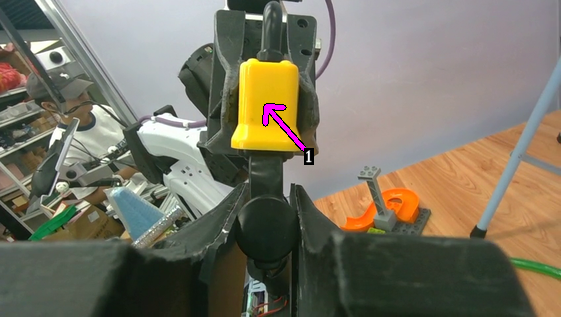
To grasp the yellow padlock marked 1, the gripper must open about twenty-two millimetres.
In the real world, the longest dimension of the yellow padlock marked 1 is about thirty-three millimetres.
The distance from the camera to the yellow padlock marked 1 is one hundred six millimetres.
